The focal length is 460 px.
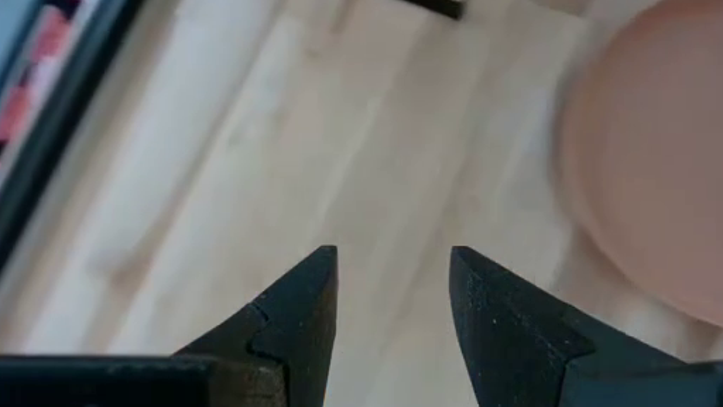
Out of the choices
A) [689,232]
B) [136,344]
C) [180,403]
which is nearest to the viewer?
[180,403]

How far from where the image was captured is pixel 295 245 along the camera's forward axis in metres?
0.284

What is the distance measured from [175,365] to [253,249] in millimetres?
258

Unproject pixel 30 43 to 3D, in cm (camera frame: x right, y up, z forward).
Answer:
(-61.3, 29.7, 82.2)

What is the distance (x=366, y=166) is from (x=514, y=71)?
0.350 feet

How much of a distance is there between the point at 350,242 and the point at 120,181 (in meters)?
0.162

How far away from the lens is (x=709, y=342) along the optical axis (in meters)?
0.247

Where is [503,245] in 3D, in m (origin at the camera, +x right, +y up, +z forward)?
(0.082, -0.024, 0.267)

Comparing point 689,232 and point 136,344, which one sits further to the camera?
point 136,344

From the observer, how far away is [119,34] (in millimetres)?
308

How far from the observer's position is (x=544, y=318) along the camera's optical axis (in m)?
0.070

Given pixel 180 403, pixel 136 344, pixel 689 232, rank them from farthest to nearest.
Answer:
pixel 136 344 > pixel 689 232 > pixel 180 403

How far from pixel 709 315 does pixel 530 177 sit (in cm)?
11.7

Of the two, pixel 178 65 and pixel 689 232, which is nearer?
pixel 689 232

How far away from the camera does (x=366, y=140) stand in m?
0.284

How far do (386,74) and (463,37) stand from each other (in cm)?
5.3

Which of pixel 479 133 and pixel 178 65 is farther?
pixel 178 65

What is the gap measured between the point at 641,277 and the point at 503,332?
0.220 m

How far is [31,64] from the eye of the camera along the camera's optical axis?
2.761 ft

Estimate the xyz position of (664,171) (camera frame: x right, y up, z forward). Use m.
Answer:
(0.171, 0.018, 0.258)

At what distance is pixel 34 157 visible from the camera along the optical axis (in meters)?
0.299

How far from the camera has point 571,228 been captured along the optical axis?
26.2cm

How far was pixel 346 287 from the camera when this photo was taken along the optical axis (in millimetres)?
277
